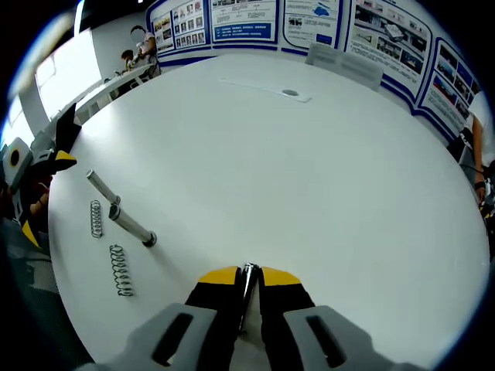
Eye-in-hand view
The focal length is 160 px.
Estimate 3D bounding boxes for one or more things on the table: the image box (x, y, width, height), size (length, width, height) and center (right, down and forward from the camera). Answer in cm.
- metal cylinder: [109, 204, 48, 43], [1.5, 1.1, 5.9], [-9.4, 3.5, 10.8] cm

